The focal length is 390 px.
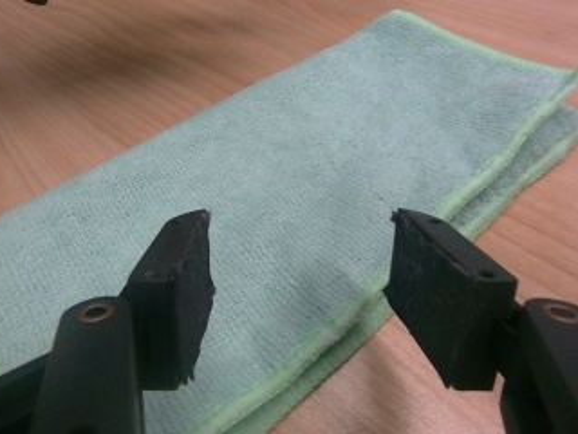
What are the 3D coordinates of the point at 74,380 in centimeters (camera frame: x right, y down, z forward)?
(-2.8, 2.1, 4.9)

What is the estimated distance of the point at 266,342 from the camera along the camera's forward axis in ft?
0.415

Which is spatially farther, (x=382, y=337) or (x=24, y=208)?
(x=24, y=208)

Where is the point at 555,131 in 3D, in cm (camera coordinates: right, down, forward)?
(11.7, -3.8, 17.8)

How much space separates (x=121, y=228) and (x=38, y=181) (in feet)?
0.190

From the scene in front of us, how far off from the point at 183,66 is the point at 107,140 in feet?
0.246

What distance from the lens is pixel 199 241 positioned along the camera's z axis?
0.289 feet

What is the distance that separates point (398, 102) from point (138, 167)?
0.130 meters

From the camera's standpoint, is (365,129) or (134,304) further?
(365,129)

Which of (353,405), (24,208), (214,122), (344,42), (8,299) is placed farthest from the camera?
(344,42)

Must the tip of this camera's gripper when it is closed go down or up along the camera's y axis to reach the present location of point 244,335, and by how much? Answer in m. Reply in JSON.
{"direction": "down", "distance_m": 0.032}

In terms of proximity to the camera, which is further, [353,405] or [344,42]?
[344,42]

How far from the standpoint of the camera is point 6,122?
213 mm

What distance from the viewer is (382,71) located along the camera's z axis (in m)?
0.211

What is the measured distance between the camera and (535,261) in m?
0.142

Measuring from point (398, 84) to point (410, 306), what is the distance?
14.8cm

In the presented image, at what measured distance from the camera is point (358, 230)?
0.481ft

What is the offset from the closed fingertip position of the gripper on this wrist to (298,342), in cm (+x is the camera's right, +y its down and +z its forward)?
(0.0, 3.4, 1.3)

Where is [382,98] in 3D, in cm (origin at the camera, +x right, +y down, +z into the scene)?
(4.6, -6.0, 20.0)

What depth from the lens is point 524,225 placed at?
15.2 centimetres

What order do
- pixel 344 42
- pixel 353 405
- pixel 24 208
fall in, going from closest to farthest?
pixel 353 405 → pixel 24 208 → pixel 344 42

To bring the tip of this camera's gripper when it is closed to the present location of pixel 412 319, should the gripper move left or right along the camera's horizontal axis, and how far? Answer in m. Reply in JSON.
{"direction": "right", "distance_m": 0.024}

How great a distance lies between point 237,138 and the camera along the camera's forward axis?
19.0cm

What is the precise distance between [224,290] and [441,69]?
154 millimetres

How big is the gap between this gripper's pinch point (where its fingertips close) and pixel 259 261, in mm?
38

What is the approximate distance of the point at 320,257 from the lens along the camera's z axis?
0.144 meters

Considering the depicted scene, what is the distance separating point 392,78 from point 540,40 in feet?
0.340
